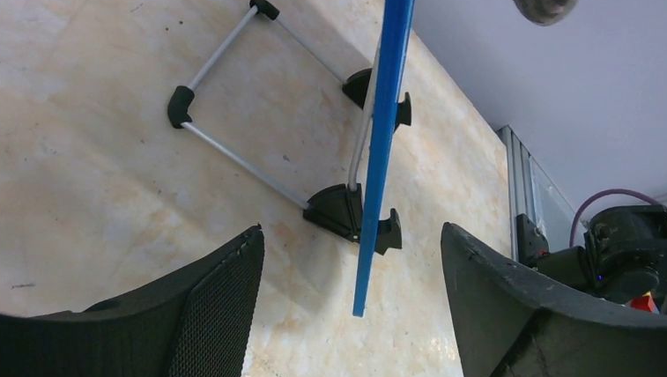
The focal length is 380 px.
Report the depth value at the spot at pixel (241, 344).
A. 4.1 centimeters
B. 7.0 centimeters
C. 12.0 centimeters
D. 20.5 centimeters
C

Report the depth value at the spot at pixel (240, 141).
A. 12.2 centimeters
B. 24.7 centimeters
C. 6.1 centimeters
B

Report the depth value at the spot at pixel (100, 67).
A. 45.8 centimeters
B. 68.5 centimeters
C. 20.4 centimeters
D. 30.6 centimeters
C

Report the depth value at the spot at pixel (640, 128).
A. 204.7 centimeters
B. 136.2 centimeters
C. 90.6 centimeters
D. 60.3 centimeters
D

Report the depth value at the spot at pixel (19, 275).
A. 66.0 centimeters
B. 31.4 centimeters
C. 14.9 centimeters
C

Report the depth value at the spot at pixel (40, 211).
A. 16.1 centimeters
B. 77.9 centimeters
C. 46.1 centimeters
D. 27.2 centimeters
A

